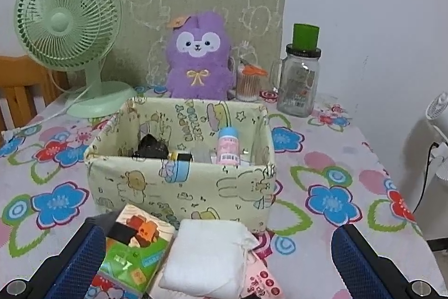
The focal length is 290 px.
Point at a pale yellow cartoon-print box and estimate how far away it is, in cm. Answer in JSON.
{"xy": [174, 192], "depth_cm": 28.2}
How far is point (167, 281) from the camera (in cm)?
22.6
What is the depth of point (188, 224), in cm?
28.7
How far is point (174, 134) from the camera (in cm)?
41.8
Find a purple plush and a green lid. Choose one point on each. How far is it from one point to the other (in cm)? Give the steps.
Purple plush: pixel (197, 51), depth: about 56.7 cm
Green lid: pixel (305, 35), depth: about 51.3 cm
Difference across the image: about 21.0 cm
Depth difference = 56.7 - 51.3 = 5.4 cm
Total distance = sqrt(difference across the image^2 + depth difference^2) = sqrt(21.0^2 + 5.4^2) = 21.7 cm
